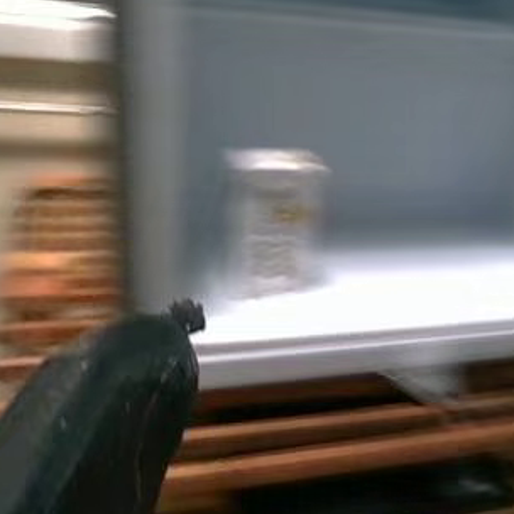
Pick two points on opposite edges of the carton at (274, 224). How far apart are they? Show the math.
True span ≈ 9.9 cm
Edges: (272, 293), (277, 149)
Apparent span = √((277 - 272)² + (293 - 149)²) = 144 px
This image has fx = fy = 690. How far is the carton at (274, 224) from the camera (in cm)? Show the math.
Distance from the camera = focal length · true span / apparent span = 690 · 9.9 / 144 = 47.4 cm
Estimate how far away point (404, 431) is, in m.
0.445
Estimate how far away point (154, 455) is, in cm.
8.3
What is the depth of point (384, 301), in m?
0.496
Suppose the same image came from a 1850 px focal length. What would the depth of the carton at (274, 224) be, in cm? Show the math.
Distance from the camera = focal length · true span / apparent span = 1850 · 9.9 / 144 = 127.2 cm
